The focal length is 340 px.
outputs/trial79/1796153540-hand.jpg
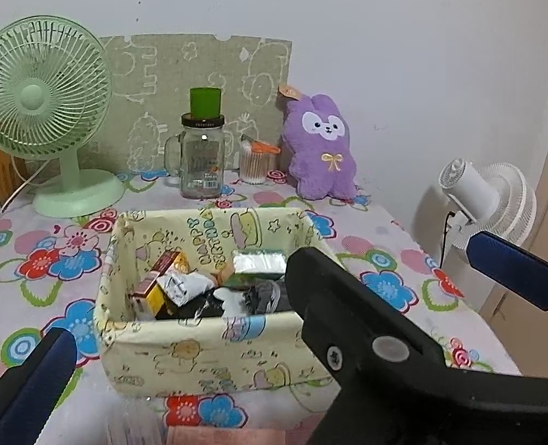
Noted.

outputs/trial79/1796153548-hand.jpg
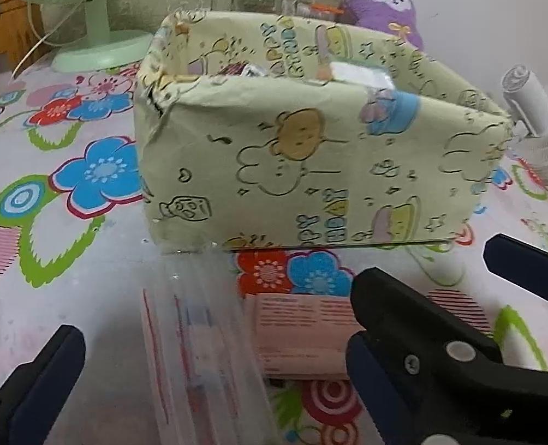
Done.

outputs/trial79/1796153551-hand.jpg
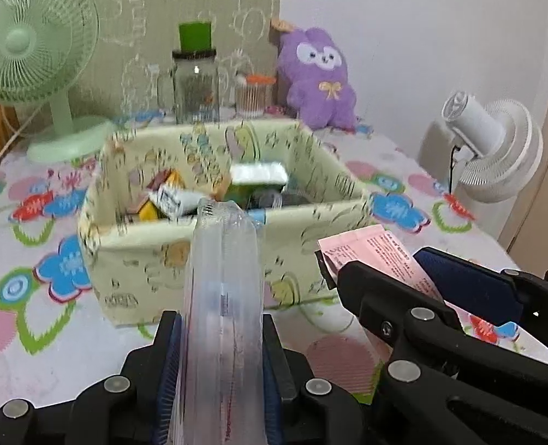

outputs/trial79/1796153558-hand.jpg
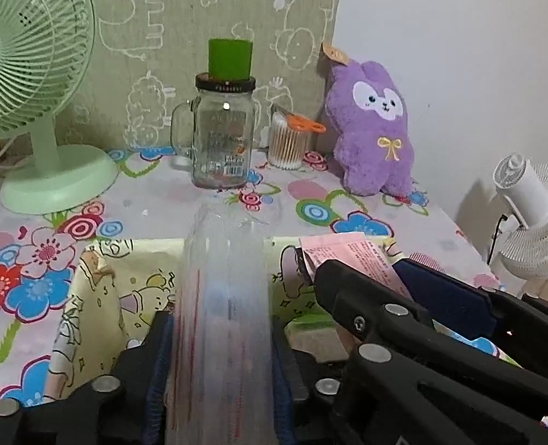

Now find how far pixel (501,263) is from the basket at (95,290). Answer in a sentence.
The basket at (95,290) and pixel (501,263) sit about 81.2 centimetres from each other.

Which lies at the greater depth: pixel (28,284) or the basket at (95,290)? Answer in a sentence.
Out of pixel (28,284) and the basket at (95,290), the one further from the camera is pixel (28,284).

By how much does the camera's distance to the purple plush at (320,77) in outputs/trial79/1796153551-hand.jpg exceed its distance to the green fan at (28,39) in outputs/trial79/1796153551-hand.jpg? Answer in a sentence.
Subtracting the depth of the green fan at (28,39) in outputs/trial79/1796153551-hand.jpg from that of the purple plush at (320,77) in outputs/trial79/1796153551-hand.jpg gives 26.6 centimetres.

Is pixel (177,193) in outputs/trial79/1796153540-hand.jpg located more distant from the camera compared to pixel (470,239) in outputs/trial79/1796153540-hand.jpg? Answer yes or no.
Yes

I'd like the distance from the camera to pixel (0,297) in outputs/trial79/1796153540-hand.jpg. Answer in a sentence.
In camera coordinates, pixel (0,297) in outputs/trial79/1796153540-hand.jpg has a depth of 29.0 centimetres.

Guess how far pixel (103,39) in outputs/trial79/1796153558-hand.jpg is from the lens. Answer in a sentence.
From where the picture was taken, pixel (103,39) in outputs/trial79/1796153558-hand.jpg is about 38.9 centimetres away.

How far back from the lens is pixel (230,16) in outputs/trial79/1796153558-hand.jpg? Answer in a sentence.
The camera sees pixel (230,16) in outputs/trial79/1796153558-hand.jpg at a depth of 42.1 centimetres.

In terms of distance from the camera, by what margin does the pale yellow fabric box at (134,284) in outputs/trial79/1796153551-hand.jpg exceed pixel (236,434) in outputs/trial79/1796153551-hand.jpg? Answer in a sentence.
The pale yellow fabric box at (134,284) in outputs/trial79/1796153551-hand.jpg sits deeper in the scene than pixel (236,434) in outputs/trial79/1796153551-hand.jpg, by 11.9 centimetres.

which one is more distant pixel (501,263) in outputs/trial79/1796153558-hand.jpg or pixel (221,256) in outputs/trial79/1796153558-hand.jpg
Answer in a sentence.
Between pixel (501,263) in outputs/trial79/1796153558-hand.jpg and pixel (221,256) in outputs/trial79/1796153558-hand.jpg, the more distant from the lens is pixel (501,263) in outputs/trial79/1796153558-hand.jpg.

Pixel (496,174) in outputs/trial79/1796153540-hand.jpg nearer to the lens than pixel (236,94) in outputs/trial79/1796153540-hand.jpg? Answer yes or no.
No

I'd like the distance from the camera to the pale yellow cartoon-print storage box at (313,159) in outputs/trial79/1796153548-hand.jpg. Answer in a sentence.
The range from the camera to the pale yellow cartoon-print storage box at (313,159) in outputs/trial79/1796153548-hand.jpg is 13.6 centimetres.

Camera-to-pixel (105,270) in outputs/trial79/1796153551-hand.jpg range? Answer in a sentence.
The camera is separated from pixel (105,270) in outputs/trial79/1796153551-hand.jpg by 18.2 centimetres.

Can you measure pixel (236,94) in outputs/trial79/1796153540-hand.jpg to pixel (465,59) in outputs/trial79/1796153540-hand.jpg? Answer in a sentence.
distance from pixel (236,94) in outputs/trial79/1796153540-hand.jpg to pixel (465,59) in outputs/trial79/1796153540-hand.jpg is roughly 63.7 centimetres

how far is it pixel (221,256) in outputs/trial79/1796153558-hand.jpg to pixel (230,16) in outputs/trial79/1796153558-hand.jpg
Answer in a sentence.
The segment joining pixel (221,256) in outputs/trial79/1796153558-hand.jpg and pixel (230,16) in outputs/trial79/1796153558-hand.jpg has a length of 44.0 centimetres.

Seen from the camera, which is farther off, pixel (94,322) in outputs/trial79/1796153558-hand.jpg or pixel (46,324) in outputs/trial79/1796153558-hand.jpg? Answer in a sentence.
Of pixel (94,322) in outputs/trial79/1796153558-hand.jpg and pixel (46,324) in outputs/trial79/1796153558-hand.jpg, the more distant from the viewpoint is pixel (46,324) in outputs/trial79/1796153558-hand.jpg.

